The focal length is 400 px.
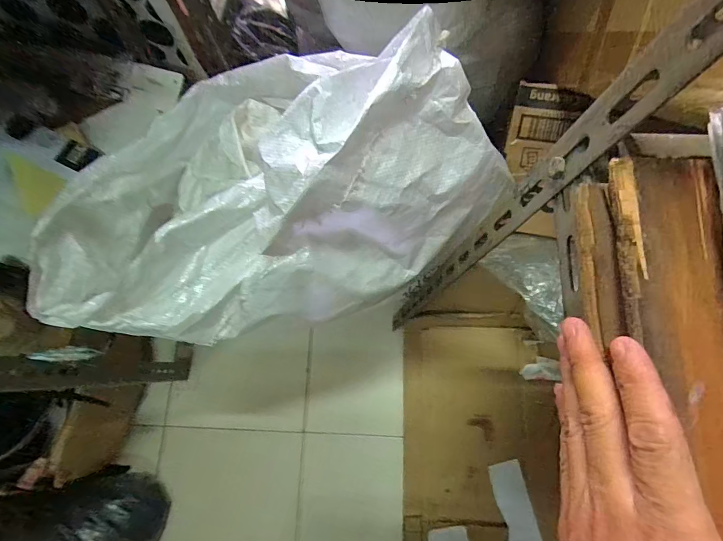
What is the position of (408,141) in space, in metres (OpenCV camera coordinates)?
(0.043, -0.119, 0.365)

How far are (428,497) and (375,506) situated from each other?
0.111 meters

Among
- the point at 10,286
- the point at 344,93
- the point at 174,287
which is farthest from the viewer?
the point at 10,286

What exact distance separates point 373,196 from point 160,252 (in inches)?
8.57

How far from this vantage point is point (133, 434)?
831 mm

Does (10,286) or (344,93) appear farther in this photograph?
(10,286)

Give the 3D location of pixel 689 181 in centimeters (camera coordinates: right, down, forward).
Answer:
(16.7, -4.5, 20.3)

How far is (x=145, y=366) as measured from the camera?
83.6cm

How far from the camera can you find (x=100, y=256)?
17.88 inches

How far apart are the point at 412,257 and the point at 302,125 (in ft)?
0.623

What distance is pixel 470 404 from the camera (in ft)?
2.727

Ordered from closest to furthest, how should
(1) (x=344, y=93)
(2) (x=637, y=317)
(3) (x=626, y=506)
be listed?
(3) (x=626, y=506), (2) (x=637, y=317), (1) (x=344, y=93)

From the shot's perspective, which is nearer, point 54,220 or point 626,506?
point 626,506

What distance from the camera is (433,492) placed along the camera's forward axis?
2.662 ft

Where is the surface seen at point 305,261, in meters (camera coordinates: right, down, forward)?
(-0.059, -0.010, 0.414)

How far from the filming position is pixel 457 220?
43.7cm

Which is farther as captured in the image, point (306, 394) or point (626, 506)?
point (306, 394)

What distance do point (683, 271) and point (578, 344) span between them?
0.060 metres

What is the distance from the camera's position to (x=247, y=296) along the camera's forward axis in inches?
16.48

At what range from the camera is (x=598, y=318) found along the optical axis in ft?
0.666

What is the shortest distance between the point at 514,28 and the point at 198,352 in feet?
2.930

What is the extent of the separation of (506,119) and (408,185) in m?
0.426

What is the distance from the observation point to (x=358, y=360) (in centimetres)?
90.3
